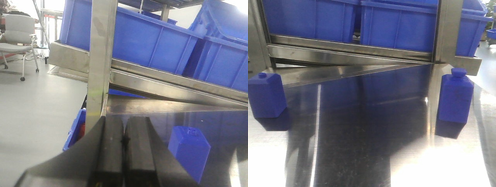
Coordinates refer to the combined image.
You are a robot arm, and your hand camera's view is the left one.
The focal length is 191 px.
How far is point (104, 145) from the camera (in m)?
0.086
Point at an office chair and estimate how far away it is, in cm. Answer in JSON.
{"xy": [17, 37], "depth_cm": 271.8}
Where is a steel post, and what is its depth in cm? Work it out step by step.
Pixel: (100, 58)
Edges: (89, 66), (110, 67)
Size in the image = sqrt((110 - 89)^2 + (67 - 66)^2) = 21 px
True size: about 6.1 cm
Depth = focal length * true size / size in the image = 191 * 6.1 / 21 = 55.5 cm
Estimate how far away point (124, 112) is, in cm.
48.4
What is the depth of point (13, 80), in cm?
263.3
